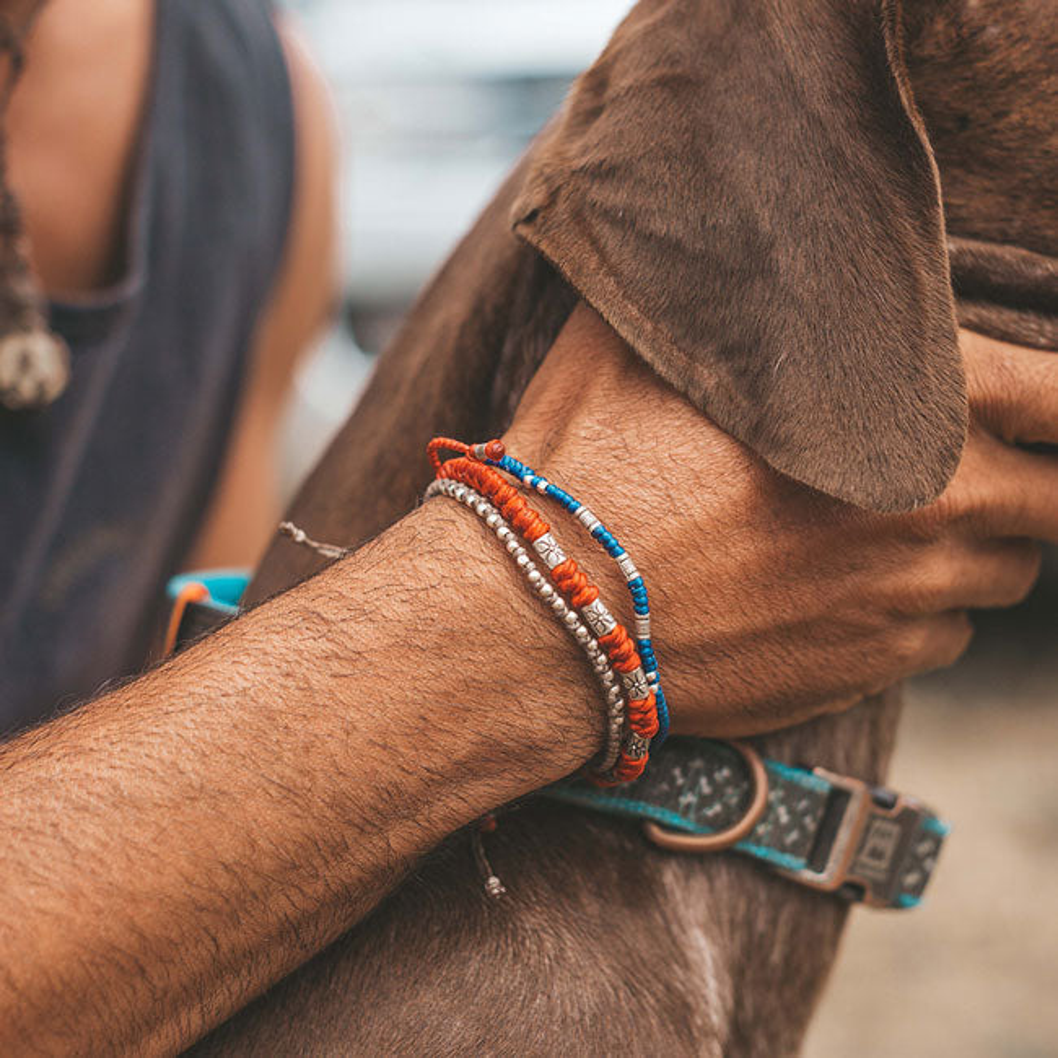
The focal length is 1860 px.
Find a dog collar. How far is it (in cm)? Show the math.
Location: (713, 791)
Endpoints: (173, 603), (928, 870)
Apparent size = √((928 − 173)² + (870 − 603)²) = 801 px
Actual size ≈ 16.1 cm
Depth = focal length × actual size ÷ apparent size = 1860 × 16.1 ÷ 801 = 37.4 cm
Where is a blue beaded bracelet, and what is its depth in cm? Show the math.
Location: (616, 554)
Endpoints: (492, 443), (668, 733)
Apparent size = √((668 − 492)² + (733 − 443)²) = 339 px
Actual size ≈ 6.0 cm
Depth = focal length × actual size ÷ apparent size = 1860 × 6.0 ÷ 339 = 32.9 cm
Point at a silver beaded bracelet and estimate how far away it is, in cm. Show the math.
Location: (554, 606)
Endpoints: (459, 482), (622, 739)
Apparent size = √((622 − 459)² + (739 − 482)²) = 304 px
Actual size ≈ 5.4 cm
Depth = focal length × actual size ÷ apparent size = 1860 × 5.4 ÷ 304 = 33.0 cm
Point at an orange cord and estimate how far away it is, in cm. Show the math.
Location: (560, 578)
Endpoints: (450, 438), (645, 767)
Apparent size = √((645 − 450)² + (767 − 438)²) = 382 px
Actual size ≈ 6.8 cm
Depth = focal length × actual size ÷ apparent size = 1860 × 6.8 ÷ 382 = 33.1 cm
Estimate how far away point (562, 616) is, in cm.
32.9
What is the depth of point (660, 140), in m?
0.34
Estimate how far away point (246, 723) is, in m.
0.32
